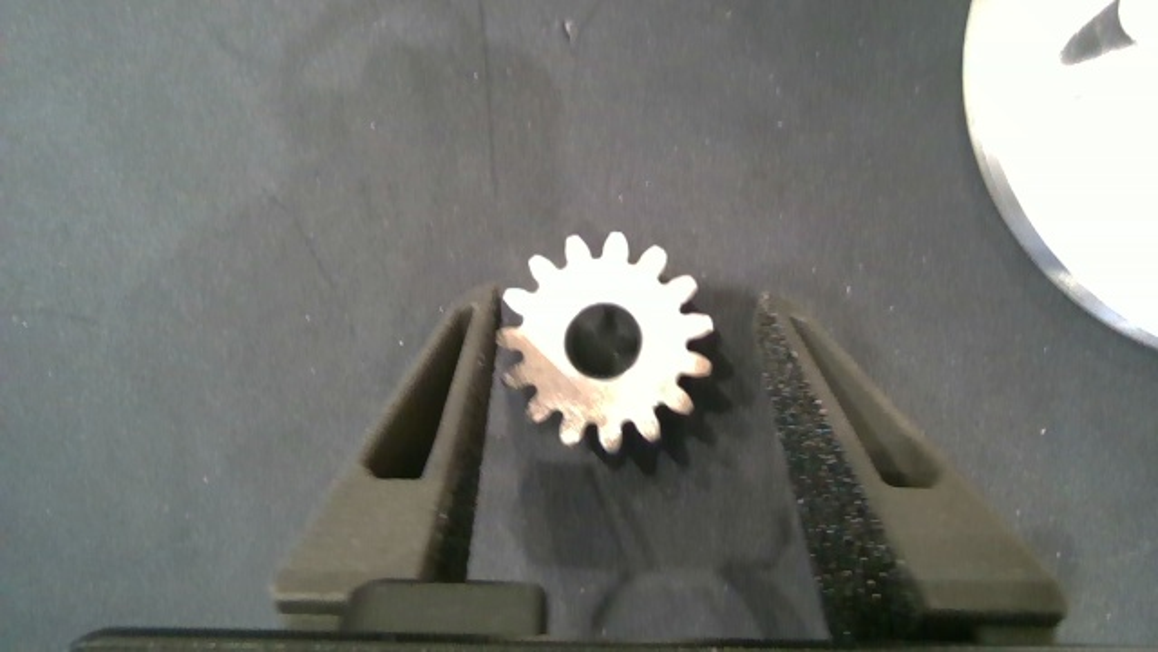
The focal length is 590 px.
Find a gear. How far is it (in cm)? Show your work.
Position in the image: (605, 377)
Endpoints: (600, 440), (609, 236)
Size in the image = √((609 - 600)² + (440 - 236)²) = 204 px
Physical size ≈ 4.1 cm
Depth = focal length · physical size / size in the image = 590 · 4.1 / 204 = 11.9 cm
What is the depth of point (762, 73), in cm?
13.7
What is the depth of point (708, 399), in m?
0.137
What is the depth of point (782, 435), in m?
0.106
